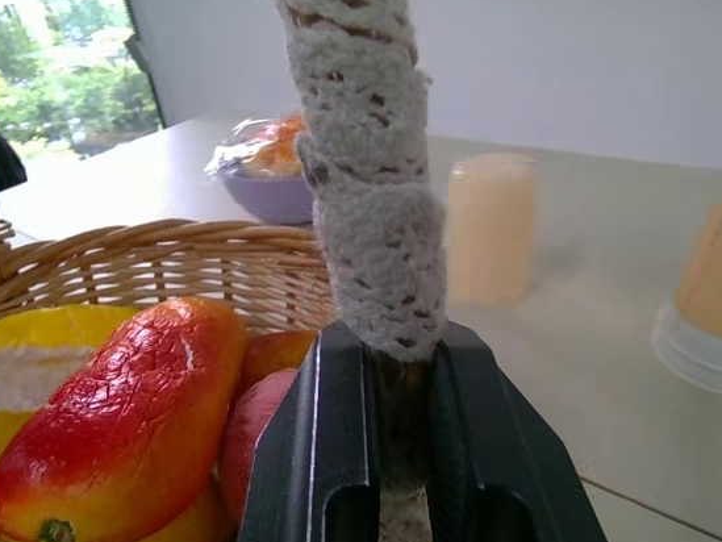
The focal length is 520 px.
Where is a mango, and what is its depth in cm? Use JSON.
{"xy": [111, 461], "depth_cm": 14.2}
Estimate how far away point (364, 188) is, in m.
0.067
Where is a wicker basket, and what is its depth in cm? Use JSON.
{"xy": [266, 270], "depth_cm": 24.2}
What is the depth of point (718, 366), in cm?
26.8
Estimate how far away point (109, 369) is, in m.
0.163
